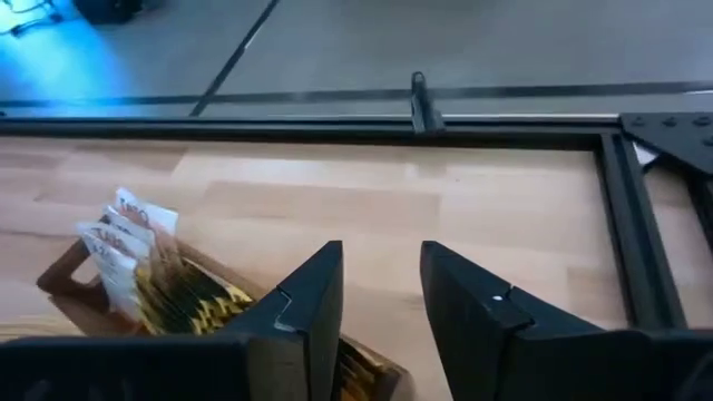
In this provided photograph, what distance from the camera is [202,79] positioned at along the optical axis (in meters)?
2.132

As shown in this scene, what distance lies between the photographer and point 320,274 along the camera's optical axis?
0.266ft

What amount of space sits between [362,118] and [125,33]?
3.261m

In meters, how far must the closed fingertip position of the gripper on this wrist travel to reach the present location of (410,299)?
0.152

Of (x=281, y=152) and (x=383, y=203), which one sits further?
(x=281, y=152)

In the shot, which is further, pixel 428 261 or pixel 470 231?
pixel 470 231

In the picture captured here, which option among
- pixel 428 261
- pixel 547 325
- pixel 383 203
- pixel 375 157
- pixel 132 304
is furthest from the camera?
pixel 375 157

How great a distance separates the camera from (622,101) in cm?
143.5

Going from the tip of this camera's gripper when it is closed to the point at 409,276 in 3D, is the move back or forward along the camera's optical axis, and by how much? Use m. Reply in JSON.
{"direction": "forward", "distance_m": 0.151}

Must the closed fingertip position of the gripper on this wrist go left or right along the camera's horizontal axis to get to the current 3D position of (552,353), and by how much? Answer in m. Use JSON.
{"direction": "right", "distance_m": 0.017}

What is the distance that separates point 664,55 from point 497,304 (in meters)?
2.069

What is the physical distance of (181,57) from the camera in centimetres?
235.9

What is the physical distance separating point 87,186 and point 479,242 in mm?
410

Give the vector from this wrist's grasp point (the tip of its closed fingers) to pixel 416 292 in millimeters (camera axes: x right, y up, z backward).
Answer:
(33, -46, -143)

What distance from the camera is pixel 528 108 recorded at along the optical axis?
4.945 ft

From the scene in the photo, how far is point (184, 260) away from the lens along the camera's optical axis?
21.7 cm

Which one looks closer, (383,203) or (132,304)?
(132,304)

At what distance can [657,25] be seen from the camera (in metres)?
1.669

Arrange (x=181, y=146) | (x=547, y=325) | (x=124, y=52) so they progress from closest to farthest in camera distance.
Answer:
1. (x=547, y=325)
2. (x=181, y=146)
3. (x=124, y=52)

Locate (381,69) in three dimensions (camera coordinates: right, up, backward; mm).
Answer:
(144, 664, -1859)

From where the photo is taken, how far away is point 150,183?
0.379 metres

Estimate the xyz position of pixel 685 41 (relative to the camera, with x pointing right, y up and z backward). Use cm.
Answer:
(144.1, 68.3, -156.1)

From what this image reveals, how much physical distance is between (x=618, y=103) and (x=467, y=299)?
1.757 metres

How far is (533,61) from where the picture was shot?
1.684 m

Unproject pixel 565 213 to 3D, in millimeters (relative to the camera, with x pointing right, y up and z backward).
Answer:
(155, -10, -263)

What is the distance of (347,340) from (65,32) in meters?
4.051

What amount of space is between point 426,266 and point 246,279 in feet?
0.703
